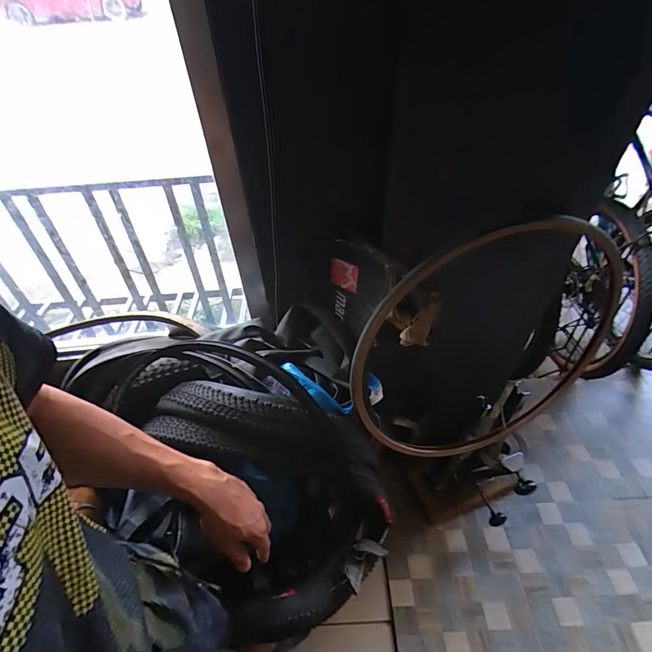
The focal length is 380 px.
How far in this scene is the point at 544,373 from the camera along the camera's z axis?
1661 mm

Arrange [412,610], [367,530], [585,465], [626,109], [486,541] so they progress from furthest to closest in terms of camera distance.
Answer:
1. [585,465]
2. [486,541]
3. [412,610]
4. [367,530]
5. [626,109]

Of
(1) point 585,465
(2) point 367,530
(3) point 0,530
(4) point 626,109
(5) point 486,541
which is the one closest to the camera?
(3) point 0,530

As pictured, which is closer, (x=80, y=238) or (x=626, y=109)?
(x=626, y=109)

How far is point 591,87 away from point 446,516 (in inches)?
46.54

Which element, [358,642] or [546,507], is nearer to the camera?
[358,642]

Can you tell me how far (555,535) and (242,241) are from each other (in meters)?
1.32

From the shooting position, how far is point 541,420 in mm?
1462

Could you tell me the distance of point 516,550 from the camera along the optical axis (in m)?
1.19

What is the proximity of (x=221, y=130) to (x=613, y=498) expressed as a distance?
1.61 metres

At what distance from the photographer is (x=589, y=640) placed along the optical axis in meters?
1.04

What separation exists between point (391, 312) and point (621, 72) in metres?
0.54

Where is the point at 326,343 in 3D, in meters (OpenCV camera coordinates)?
(0.001, 0.043, 0.948)

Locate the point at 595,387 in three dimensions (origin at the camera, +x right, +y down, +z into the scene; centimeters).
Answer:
(112.1, 25.4, 157.5)

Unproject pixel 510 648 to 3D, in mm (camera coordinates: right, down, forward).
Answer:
(505, 883, 1039)

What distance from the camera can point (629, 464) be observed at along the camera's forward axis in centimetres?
135.0

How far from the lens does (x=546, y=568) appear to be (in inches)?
45.55

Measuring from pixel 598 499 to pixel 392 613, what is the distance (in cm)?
79.3

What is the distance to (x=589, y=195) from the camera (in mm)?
890

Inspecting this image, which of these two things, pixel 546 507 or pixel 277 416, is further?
pixel 546 507

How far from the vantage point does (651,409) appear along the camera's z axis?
149.0cm

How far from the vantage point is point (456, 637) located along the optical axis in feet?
3.48

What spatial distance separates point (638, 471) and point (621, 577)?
383 millimetres
